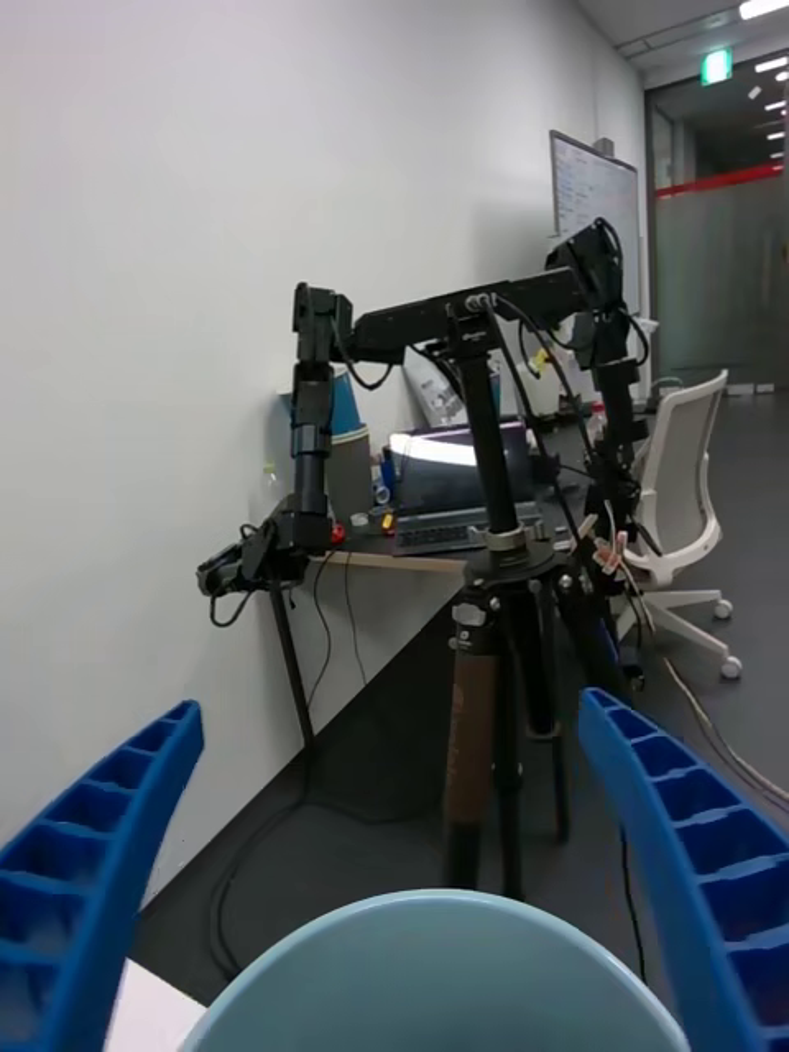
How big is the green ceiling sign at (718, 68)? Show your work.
Physical size ≈ 23.0 cm
Edges: (701, 68), (732, 68)
Apparent size = 732 − 701 = 31 px
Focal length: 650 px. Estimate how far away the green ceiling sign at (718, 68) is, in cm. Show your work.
Distance from the camera = focal length × physical size / apparent size = 650 × 23.0 / 31 = 482.3 cm
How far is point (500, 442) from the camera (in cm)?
66.3
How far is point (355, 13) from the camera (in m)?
2.03
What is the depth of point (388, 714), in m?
2.04
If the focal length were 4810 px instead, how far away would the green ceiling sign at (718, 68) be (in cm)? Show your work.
Distance from the camera = focal length × physical size / apparent size = 4810 × 23.0 / 31 = 3568.7 cm
